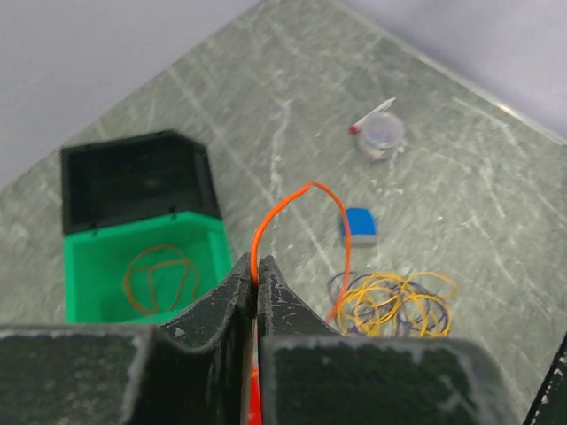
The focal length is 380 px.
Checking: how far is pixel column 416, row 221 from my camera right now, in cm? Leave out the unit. 55.3
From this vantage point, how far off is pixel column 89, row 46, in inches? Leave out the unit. 19.8
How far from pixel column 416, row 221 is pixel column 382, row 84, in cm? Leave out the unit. 25.8
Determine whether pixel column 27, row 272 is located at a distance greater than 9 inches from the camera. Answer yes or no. Yes.
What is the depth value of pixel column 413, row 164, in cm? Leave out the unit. 59.5
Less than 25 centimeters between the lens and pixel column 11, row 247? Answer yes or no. No.
